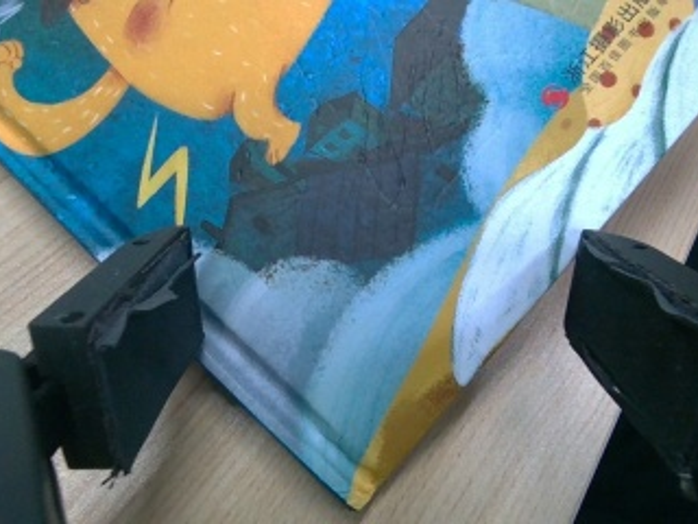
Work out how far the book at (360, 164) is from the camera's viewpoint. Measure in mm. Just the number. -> 110
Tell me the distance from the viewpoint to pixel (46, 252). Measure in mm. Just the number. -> 111
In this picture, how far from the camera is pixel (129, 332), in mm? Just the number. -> 69
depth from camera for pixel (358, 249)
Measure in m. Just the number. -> 0.11
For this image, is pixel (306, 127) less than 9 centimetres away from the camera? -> No
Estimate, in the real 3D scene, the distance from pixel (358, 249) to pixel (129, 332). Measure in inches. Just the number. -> 2
